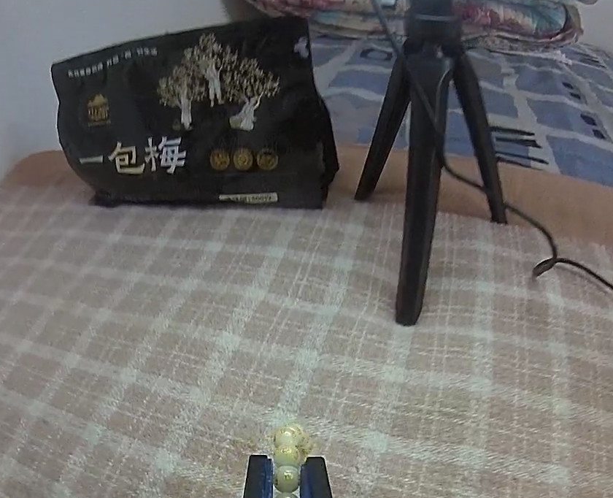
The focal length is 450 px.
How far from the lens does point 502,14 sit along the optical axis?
792 millimetres

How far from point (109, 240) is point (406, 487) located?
0.296 meters

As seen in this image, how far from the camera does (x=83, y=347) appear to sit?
0.849ft

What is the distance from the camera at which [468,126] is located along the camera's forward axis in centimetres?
27.6

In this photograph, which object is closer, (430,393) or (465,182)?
(430,393)

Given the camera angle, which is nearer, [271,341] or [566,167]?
[271,341]

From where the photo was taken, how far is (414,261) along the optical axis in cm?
25.8

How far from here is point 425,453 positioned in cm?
18.8

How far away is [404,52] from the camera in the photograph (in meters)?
0.244

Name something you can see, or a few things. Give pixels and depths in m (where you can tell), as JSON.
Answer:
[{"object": "folded floral quilt", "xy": [515, 6], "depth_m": 0.773}, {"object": "yellow bead bracelet", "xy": [287, 485]}, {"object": "black tripod", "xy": [424, 150], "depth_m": 0.241}, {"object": "black snack bag", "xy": [195, 128], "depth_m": 0.336}]

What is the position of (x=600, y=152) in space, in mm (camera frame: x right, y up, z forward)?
(363, 141, 468)

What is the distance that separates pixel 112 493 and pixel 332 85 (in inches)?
23.33

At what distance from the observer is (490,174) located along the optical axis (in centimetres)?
29.9

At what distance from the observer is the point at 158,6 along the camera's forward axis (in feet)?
2.348

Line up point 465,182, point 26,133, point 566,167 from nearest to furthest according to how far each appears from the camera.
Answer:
point 465,182
point 566,167
point 26,133

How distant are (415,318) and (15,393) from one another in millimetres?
255

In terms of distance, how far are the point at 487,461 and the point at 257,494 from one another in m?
0.140

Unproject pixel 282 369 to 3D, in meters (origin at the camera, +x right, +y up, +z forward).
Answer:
(-0.013, -0.064, 0.235)
